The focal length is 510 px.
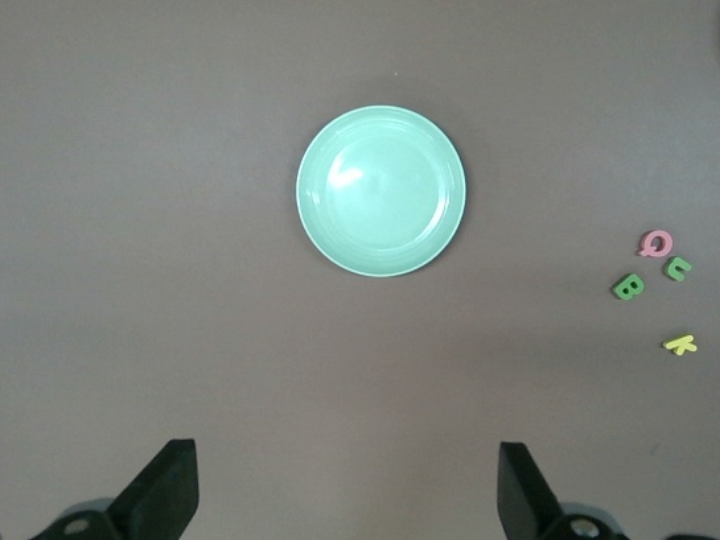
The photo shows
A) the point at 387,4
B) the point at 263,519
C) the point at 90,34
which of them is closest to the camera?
the point at 387,4

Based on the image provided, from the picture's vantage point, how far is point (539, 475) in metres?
0.124

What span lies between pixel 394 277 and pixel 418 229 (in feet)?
0.223

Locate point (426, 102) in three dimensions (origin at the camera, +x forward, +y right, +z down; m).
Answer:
(0.610, 0.079, -0.200)

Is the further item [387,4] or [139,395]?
[139,395]

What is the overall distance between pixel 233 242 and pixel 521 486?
577 millimetres

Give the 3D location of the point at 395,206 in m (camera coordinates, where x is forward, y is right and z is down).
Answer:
(0.624, 0.044, -0.077)

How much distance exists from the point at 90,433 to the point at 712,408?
0.821 metres

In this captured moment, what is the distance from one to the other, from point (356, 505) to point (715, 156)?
0.627 m

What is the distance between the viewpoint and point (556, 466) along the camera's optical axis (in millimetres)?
650

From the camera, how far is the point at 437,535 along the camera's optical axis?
679 mm

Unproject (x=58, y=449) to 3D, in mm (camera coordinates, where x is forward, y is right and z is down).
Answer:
(719, -419, 250)

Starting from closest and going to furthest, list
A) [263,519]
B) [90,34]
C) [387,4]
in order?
[387,4] → [90,34] → [263,519]

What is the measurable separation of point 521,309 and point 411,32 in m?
0.359

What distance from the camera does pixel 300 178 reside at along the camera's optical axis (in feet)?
2.006

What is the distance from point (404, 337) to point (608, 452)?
302 millimetres

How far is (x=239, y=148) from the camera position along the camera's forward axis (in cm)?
64.0

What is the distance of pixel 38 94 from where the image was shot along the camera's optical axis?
657 millimetres

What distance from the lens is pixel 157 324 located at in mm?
680

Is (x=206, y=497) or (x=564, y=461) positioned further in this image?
(x=206, y=497)

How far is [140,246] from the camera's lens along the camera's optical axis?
0.669 m

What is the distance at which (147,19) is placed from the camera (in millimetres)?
632

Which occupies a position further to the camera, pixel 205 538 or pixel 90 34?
pixel 205 538
